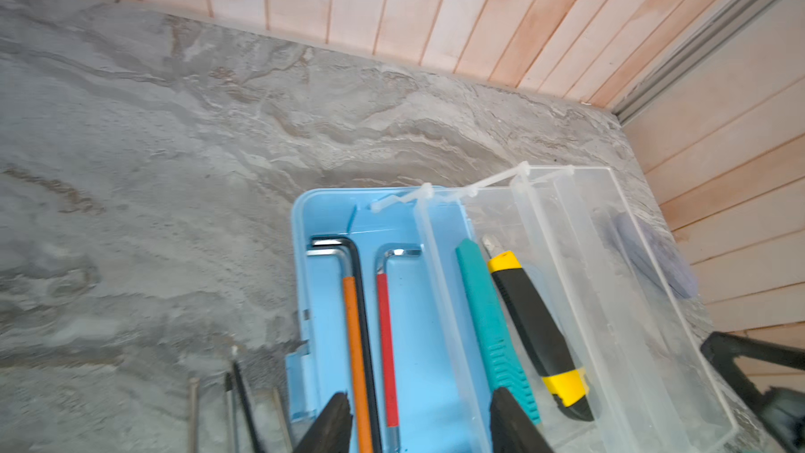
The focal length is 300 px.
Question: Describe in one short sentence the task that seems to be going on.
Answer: Tools seem to be getting sorted into or out of a blue box with a clear lid.

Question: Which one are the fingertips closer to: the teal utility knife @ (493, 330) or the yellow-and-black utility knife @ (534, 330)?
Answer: The teal utility knife.

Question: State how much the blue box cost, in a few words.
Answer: Can't tell from the photo.

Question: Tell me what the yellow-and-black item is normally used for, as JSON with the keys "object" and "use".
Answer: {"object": "yellow-and-black utility knife", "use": "cutting things such as paper, cardboard or tape"}

